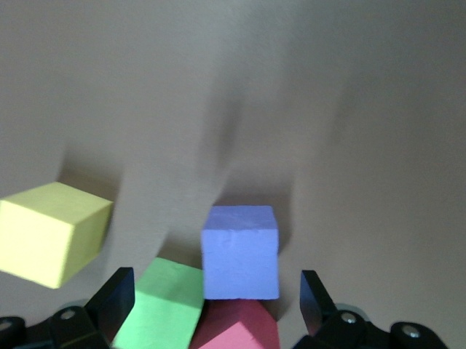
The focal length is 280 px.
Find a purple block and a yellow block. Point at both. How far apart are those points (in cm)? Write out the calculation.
Purple block: pixel (240, 234), depth ≈ 21.5 cm
Yellow block: pixel (54, 222), depth ≈ 21.4 cm
Offset across the image ≈ 14.3 cm
Depth offset = 21.5 - 21.4 = 0.1 cm
Total distance = √(offset across the image² + depth offset²) = √(14.3² + 0.1²) = 14.3 cm
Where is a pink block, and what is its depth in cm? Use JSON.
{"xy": [234, 323], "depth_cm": 23.1}
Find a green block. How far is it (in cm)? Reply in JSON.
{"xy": [162, 319], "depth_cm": 23.0}
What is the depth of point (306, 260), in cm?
27.9
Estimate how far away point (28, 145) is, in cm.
27.0
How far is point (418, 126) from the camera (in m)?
0.249
